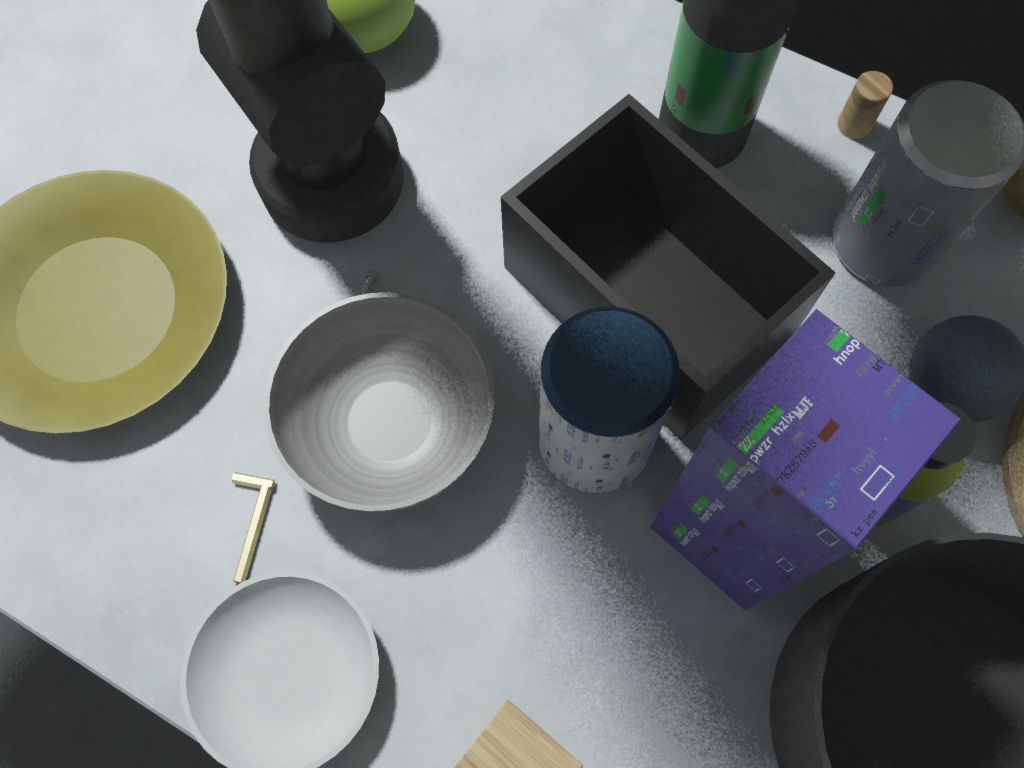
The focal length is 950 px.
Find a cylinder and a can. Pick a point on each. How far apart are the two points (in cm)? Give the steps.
Cylinder: pixel (865, 104), depth ≈ 59.8 cm
Can: pixel (604, 397), depth ≈ 44.4 cm
Offset in the image plane ≈ 25.5 cm
Depth offset = 59.8 - 44.4 = 15.4 cm
Distance = √(offset in the image plane² + depth offset²) = √(25.5² + 15.4²) = 29.8 cm
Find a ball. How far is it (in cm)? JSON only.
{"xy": [970, 365], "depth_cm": 51.4}
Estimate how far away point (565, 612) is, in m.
0.530
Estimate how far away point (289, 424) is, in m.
0.543
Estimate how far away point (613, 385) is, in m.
0.446
